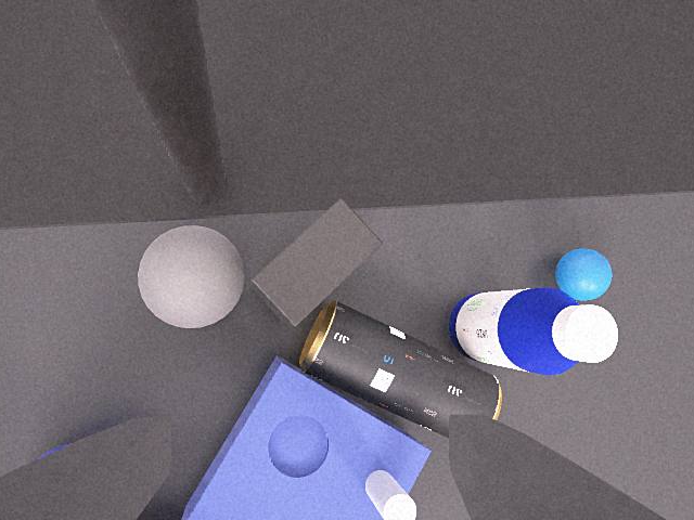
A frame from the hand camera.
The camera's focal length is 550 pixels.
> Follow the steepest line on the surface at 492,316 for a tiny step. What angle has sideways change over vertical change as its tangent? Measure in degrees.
0°
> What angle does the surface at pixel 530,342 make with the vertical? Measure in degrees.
25°
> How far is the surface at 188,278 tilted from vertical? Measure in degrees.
83°
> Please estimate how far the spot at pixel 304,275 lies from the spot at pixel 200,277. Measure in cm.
7 cm
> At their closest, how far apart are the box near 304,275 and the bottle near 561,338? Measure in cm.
9 cm
